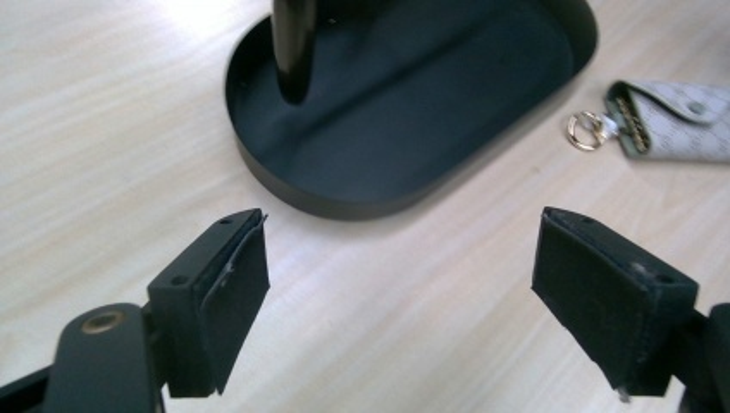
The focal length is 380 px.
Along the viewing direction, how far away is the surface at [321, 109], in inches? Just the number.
9.9
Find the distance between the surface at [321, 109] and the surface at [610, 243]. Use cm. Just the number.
20.4
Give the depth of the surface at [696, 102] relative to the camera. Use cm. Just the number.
26.8
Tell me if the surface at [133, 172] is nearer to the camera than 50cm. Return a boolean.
true
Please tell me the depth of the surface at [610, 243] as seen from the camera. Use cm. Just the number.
7.7
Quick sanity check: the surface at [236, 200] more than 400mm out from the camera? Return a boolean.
false
